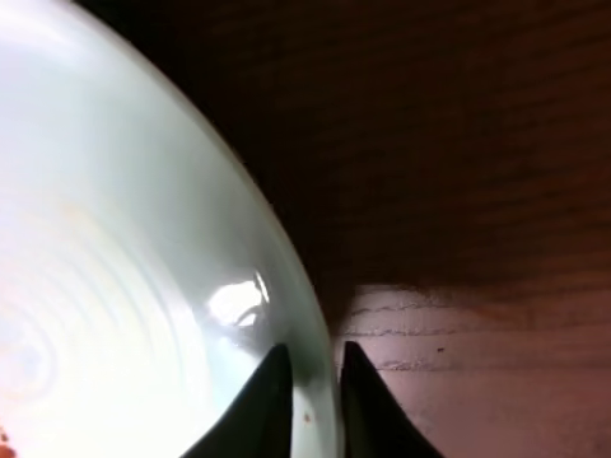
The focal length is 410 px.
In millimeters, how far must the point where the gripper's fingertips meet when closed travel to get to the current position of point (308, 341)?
8

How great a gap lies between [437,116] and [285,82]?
35 mm

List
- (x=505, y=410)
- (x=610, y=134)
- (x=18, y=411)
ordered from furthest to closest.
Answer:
(x=18, y=411)
(x=505, y=410)
(x=610, y=134)

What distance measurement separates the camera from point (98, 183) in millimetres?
98

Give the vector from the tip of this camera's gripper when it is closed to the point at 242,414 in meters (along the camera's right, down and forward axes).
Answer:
(-0.011, -0.005, -0.029)

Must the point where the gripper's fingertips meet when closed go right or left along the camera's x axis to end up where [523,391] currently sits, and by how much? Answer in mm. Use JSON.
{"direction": "right", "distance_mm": 54}

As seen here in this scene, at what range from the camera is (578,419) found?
10.1 cm

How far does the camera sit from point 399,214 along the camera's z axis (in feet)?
0.32

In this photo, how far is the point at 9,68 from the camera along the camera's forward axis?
0.307ft

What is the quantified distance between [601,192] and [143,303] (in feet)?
0.36

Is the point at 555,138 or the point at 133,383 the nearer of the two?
the point at 555,138

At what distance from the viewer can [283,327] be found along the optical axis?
98mm

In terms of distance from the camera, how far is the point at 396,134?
3.62 inches

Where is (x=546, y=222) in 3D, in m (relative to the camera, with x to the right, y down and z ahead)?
(0.053, -0.002, 0.089)

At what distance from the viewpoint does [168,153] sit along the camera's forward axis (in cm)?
9.2

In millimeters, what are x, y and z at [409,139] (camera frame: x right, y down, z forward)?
(23, -20, 92)

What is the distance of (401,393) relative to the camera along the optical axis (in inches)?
4.31

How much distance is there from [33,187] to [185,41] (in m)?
0.05

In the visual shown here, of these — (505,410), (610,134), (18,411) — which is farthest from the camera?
(18,411)

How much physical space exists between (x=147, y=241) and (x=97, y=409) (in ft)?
0.20

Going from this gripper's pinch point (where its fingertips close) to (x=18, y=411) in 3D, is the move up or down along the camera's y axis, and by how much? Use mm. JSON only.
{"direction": "down", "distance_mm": 24}

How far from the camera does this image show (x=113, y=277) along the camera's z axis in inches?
4.18

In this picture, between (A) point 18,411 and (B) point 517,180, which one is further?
(A) point 18,411

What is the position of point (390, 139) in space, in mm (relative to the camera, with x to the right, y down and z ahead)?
(19, -20, 93)

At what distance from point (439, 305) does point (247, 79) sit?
71mm

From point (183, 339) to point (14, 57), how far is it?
76 millimetres
